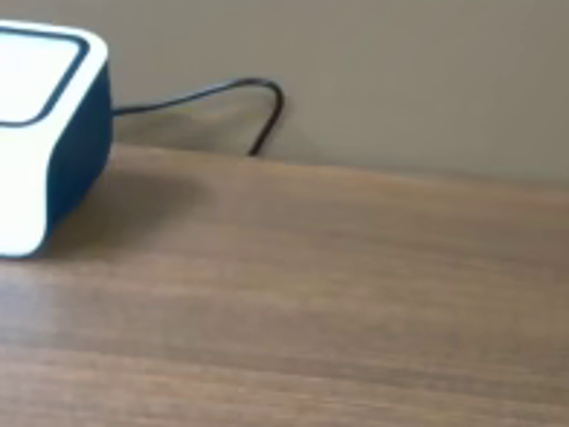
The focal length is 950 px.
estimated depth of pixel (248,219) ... 56.9 cm
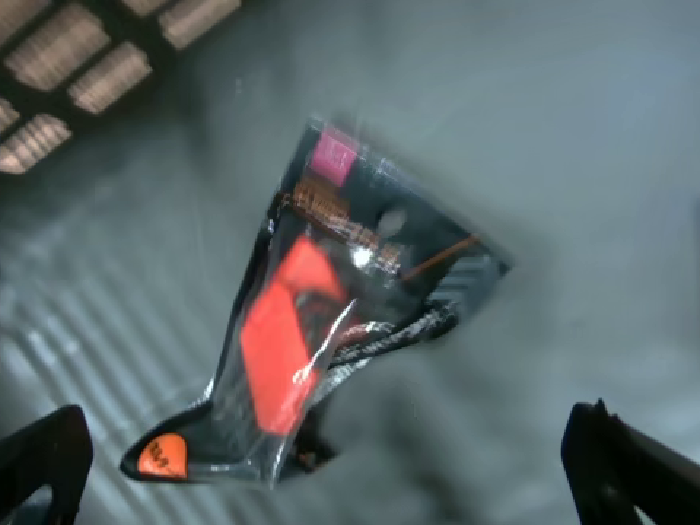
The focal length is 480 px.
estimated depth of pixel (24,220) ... 17.5 cm
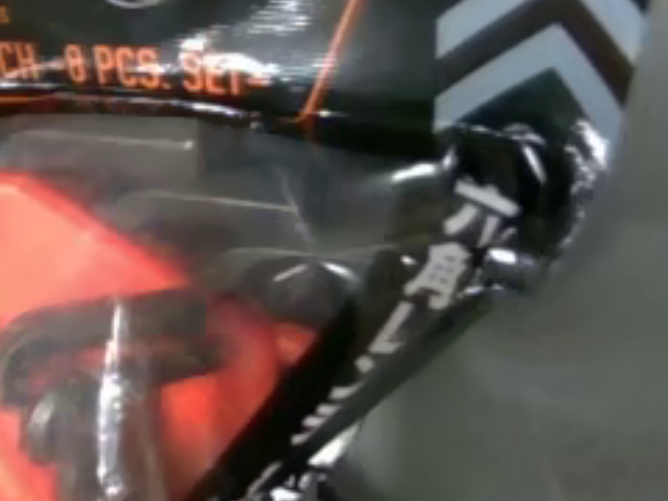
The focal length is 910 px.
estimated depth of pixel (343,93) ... 8.2 cm
